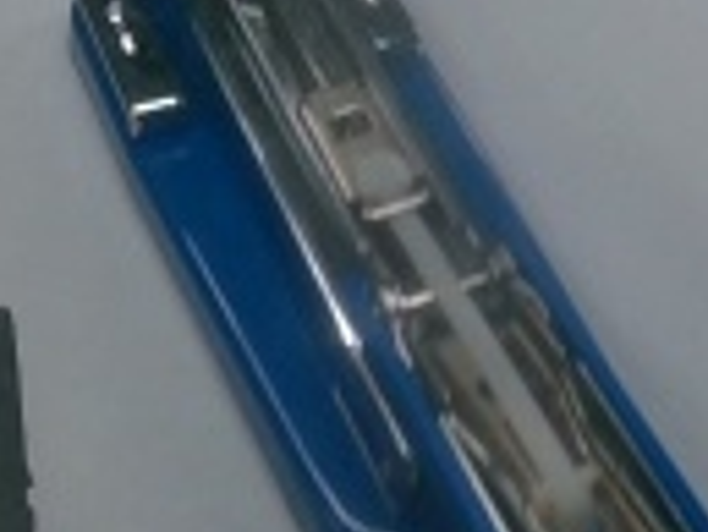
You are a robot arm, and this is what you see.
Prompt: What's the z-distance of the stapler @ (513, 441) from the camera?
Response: Approximately 14.0 centimeters

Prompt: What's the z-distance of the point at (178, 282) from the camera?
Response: Approximately 19.5 centimeters

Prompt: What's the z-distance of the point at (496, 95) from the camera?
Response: Approximately 22.3 centimeters

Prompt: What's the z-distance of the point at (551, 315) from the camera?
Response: Approximately 15.2 centimeters

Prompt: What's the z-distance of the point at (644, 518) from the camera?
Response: Approximately 13.3 centimeters

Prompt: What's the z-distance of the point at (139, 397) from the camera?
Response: Approximately 18.1 centimeters

